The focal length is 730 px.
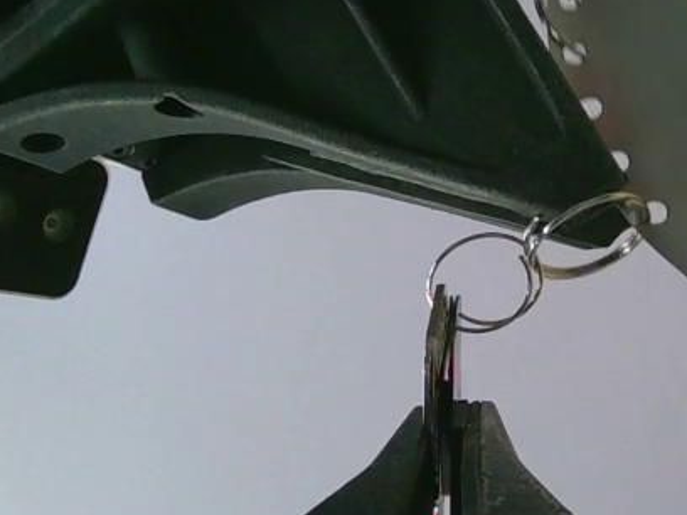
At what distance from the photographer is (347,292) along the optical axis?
752 millimetres

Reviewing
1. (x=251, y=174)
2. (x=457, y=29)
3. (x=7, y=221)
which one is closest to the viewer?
(x=457, y=29)

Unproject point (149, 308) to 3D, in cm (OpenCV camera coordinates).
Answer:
(-19.4, 5.4, 80.0)

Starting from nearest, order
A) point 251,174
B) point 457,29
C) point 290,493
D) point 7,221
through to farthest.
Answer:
point 457,29, point 251,174, point 7,221, point 290,493

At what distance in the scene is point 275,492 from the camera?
0.712 m

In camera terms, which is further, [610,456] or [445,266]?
[445,266]

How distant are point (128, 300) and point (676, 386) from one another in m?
0.563

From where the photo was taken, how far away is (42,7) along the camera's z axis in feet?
0.492

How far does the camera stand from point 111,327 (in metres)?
0.805

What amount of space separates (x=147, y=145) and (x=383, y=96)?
7.8cm

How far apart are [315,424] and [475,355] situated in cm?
17.0

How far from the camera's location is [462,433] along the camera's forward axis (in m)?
0.124

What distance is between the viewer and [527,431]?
67.0 cm

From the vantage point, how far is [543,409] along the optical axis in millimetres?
672

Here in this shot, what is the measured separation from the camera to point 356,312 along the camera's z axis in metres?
0.743

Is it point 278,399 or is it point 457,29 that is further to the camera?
point 278,399

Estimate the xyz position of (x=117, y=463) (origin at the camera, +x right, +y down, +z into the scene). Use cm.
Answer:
(-21.8, 20.5, 76.2)

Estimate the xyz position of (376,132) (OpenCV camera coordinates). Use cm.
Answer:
(0.6, -2.2, 13.1)

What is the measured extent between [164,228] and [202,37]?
690 mm

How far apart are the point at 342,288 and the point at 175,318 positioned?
17.5 centimetres

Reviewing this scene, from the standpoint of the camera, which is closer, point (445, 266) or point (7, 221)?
point (7, 221)

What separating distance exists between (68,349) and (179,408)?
139 millimetres

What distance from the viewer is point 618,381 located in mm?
658
